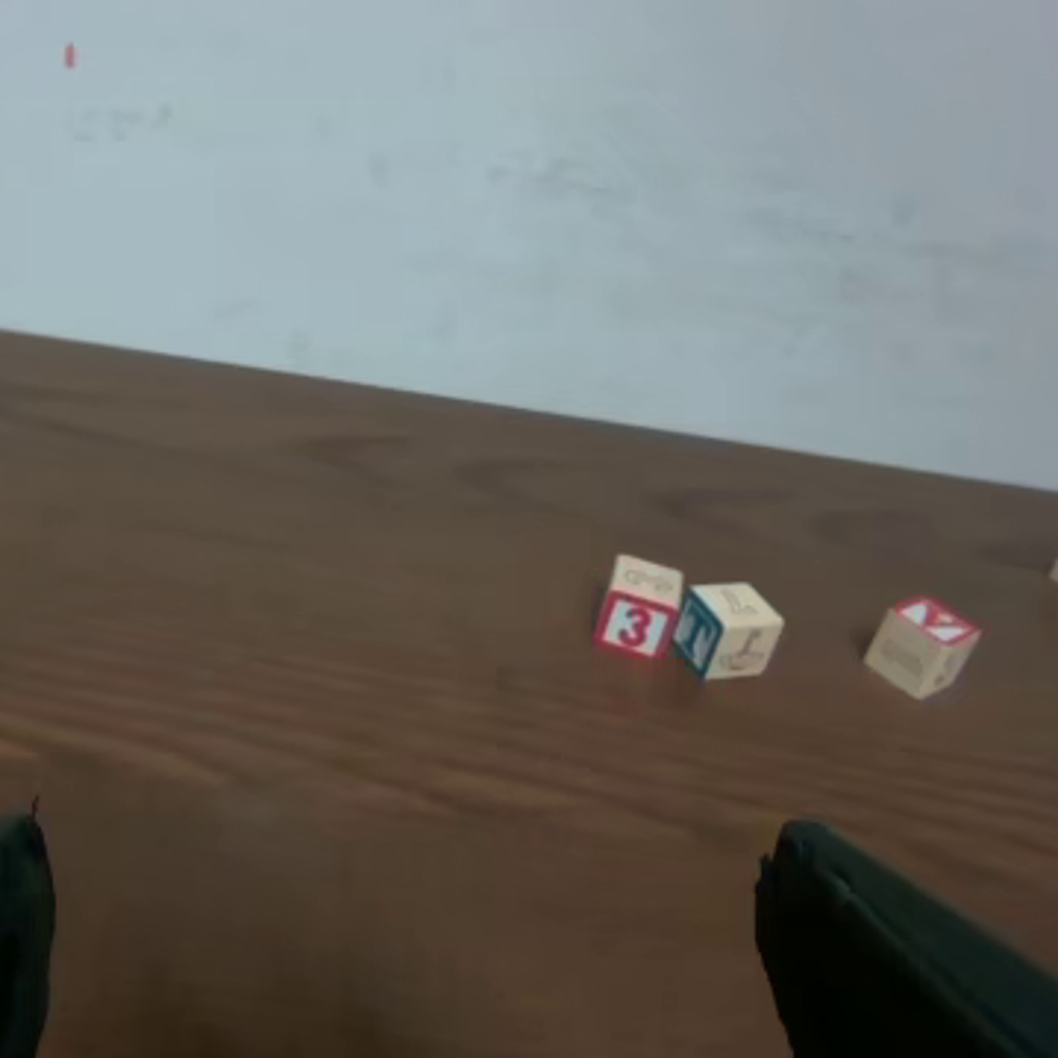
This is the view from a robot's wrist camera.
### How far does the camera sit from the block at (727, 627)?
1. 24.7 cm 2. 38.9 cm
2.

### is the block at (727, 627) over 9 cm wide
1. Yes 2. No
2.

